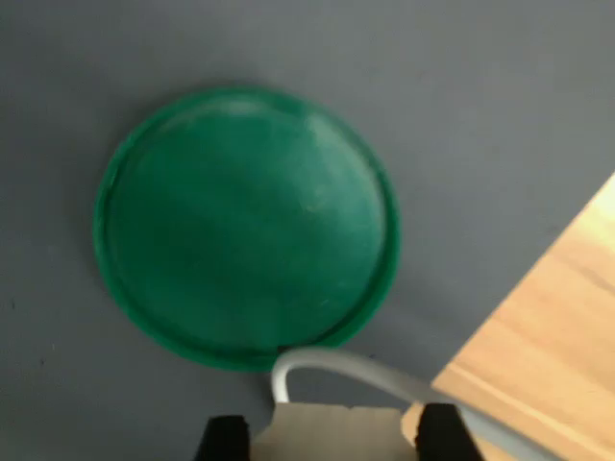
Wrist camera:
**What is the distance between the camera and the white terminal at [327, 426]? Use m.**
~0.102 metres

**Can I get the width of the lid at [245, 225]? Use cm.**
~8.8 centimetres

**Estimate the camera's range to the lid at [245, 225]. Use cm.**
~17.2 centimetres

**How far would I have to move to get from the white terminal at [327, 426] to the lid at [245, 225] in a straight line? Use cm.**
~8.2 centimetres

